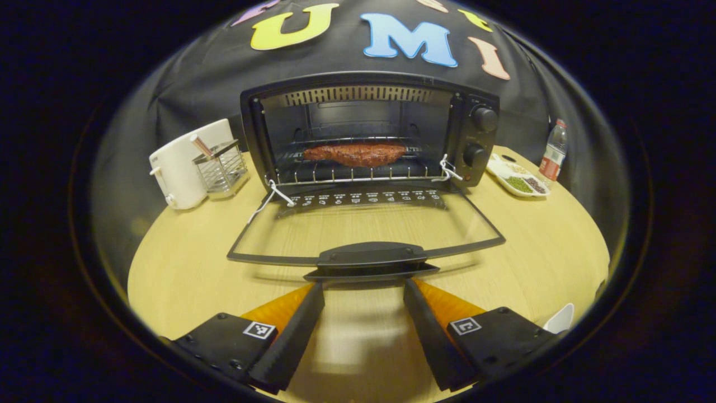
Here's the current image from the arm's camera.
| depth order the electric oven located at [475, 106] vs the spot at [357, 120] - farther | spot at [357, 120] |
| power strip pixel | No power strip in view. |
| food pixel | [356, 154] |
